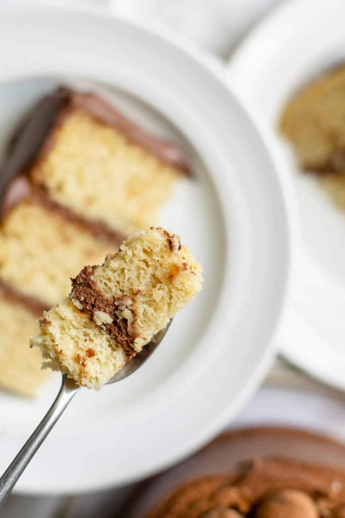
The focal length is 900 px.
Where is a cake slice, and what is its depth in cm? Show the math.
Location: (100, 162)
Opposite edges: (29, 119), (165, 201)
Size in the image = sqrt((165 - 29)^2 + (201 - 119)^2) = 159 px
Actual size: about 6.2 cm
Depth = focal length * actual size / size in the image = 900 * 6.2 / 159 = 35.1 cm
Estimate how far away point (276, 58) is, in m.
0.368
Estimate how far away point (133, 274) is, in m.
0.255
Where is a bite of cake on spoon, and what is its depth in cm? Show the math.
Location: (117, 308)
Opposite edges: (49, 366), (184, 247)
Size in the image = sqrt((184 - 49)^2 + (366 - 247)^2) = 180 px
Actual size: about 5.1 cm
Depth = focal length * actual size / size in the image = 900 * 5.1 / 180 = 25.5 cm
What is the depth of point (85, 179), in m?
0.343
